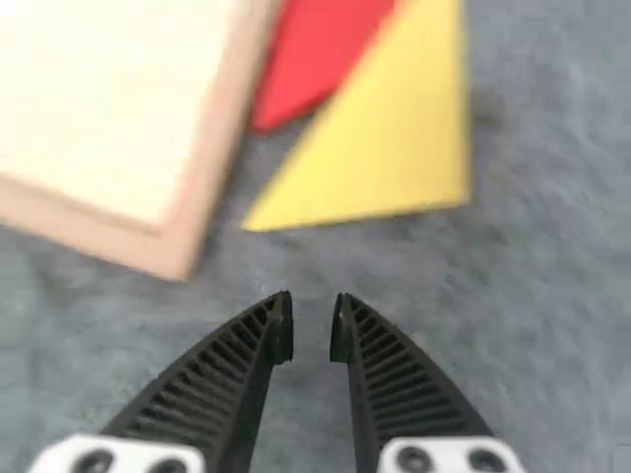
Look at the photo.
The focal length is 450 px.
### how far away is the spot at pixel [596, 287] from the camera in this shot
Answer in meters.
Roughly 0.151 m.

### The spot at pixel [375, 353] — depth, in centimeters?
Roughly 10.3 cm.

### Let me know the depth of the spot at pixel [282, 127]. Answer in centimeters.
Roughly 14.0 cm.

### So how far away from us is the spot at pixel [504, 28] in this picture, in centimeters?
Roughly 15.5 cm.

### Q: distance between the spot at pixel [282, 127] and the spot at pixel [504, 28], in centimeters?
Roughly 8.5 cm.

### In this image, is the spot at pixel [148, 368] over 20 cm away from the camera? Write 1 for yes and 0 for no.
0

